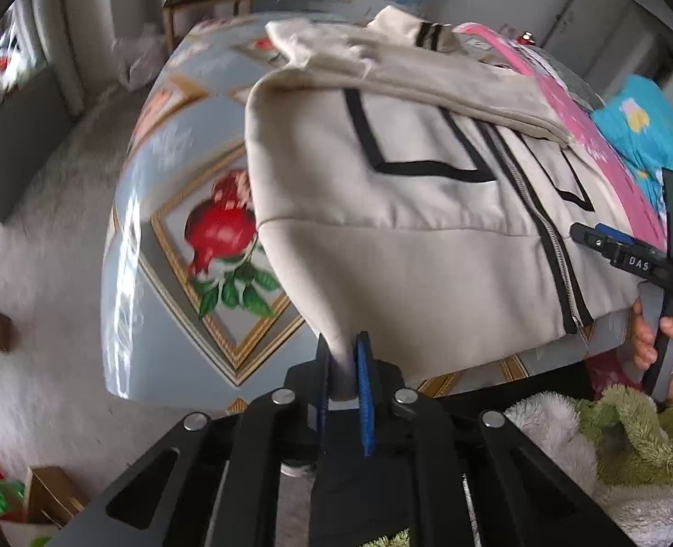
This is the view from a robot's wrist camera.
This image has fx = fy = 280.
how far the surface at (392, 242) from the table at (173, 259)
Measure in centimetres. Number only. 12.7
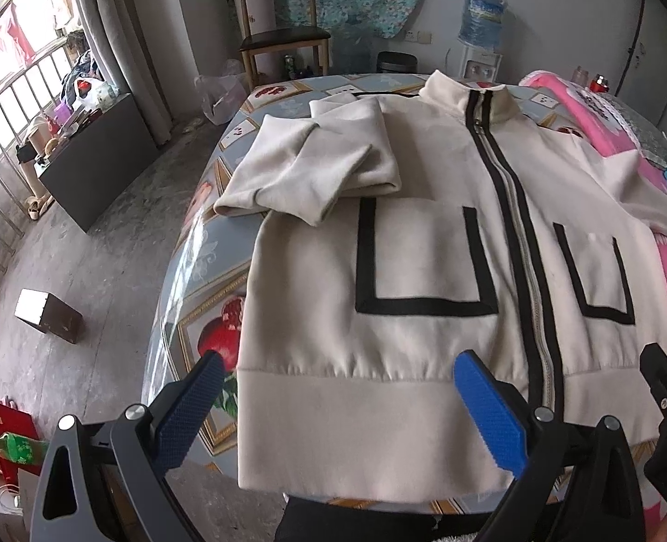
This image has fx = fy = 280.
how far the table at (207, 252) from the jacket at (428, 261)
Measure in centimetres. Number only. 20.6
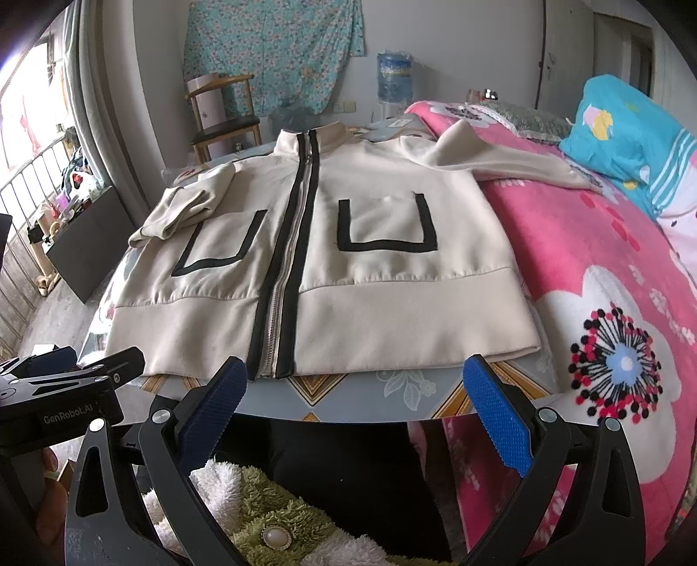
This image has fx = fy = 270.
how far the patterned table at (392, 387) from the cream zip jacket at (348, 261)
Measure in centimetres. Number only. 13.7
